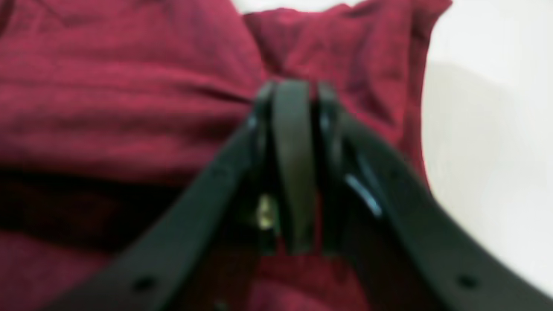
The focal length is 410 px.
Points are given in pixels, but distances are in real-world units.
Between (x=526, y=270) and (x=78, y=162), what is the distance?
189mm

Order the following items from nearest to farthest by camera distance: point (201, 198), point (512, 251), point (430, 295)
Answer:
point (430, 295)
point (201, 198)
point (512, 251)

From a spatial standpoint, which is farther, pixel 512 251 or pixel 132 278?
pixel 512 251

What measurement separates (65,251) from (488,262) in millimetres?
173

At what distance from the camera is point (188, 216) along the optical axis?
75 mm

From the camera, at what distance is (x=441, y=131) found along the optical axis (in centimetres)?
17.8

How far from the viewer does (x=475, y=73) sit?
18.4cm

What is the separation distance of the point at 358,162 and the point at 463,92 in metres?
0.120

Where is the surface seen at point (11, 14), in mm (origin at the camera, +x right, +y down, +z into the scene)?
(-135, -72, 217)

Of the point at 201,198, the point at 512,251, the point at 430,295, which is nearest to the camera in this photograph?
the point at 430,295

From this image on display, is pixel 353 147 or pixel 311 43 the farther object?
pixel 311 43

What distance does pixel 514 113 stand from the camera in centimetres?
17.5

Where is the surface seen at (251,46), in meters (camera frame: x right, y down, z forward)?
(-0.011, -0.049, 0.184)

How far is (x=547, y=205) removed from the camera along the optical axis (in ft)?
0.528

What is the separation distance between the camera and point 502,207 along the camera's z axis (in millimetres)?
163

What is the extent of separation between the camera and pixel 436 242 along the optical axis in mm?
63

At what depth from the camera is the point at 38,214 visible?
0.185 meters

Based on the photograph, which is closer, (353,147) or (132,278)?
(132,278)

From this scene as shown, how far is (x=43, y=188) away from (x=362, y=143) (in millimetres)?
154

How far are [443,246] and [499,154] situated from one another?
130mm

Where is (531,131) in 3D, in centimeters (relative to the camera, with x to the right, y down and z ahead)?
(11.3, -1.1, 17.2)

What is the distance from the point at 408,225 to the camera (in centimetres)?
6.7

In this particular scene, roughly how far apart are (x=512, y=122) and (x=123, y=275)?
173 millimetres
